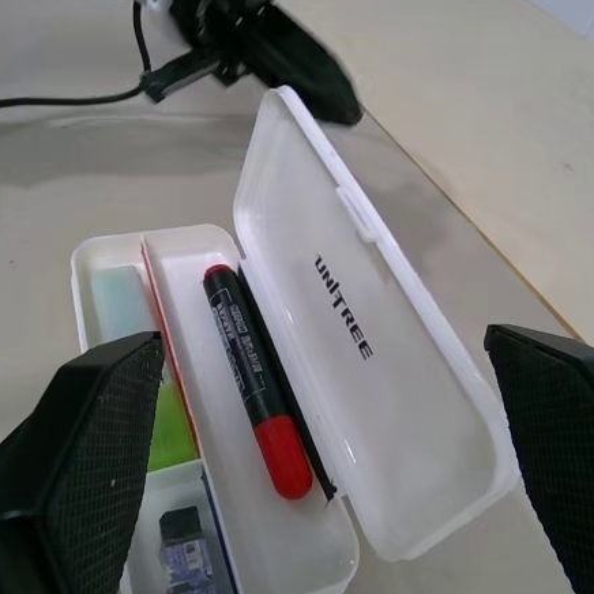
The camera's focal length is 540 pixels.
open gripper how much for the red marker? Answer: About 0.017 meters
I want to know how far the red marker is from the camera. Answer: About 0.225 meters
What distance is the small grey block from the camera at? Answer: About 0.185 meters
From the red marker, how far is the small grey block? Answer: About 0.063 meters
